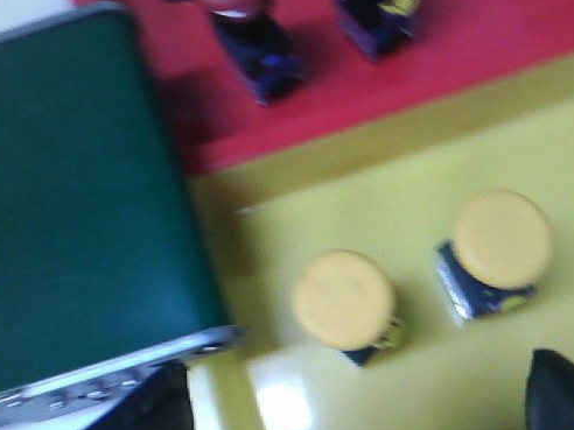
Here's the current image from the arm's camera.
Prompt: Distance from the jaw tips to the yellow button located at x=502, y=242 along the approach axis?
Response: 4.3 inches

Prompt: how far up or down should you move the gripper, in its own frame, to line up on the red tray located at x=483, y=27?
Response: 2.8 inches up

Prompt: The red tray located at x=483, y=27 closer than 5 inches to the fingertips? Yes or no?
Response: no

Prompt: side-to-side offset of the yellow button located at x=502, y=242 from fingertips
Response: 2.1 inches right

